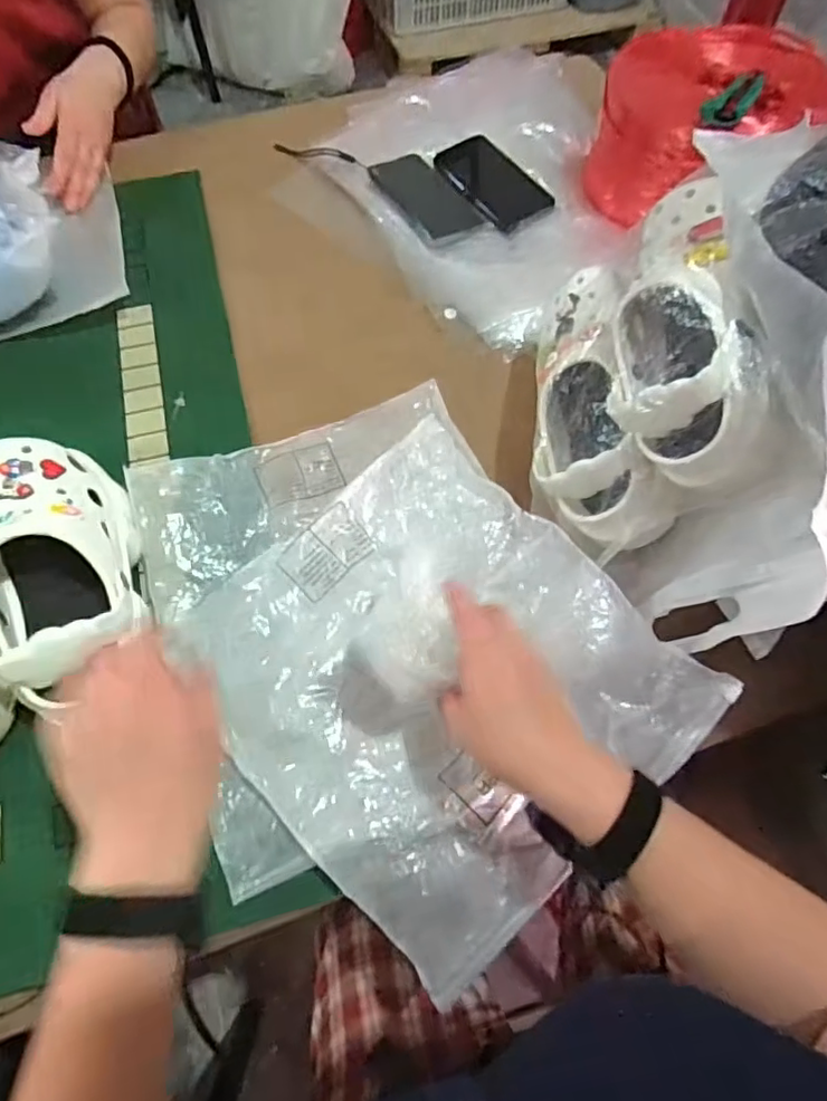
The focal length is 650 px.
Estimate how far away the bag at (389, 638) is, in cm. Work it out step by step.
Endpoints: (213, 590), (542, 907)
Actual span ~ 36.2 cm
Span in the image = sqrt((542 - 213)**2 + (907 - 590)**2) = 457 px
Depth = focal length * actual span / span in the image = 650 * 36.2 / 457 = 51.5 cm
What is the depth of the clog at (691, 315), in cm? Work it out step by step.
Endpoints: (671, 192), (732, 489)
Actual span ~ 22.8 cm
Span in the image = sqrt((732 - 671)**2 + (489 - 192)**2) = 303 px
Depth = focal length * actual span / span in the image = 650 * 22.8 / 303 = 48.9 cm
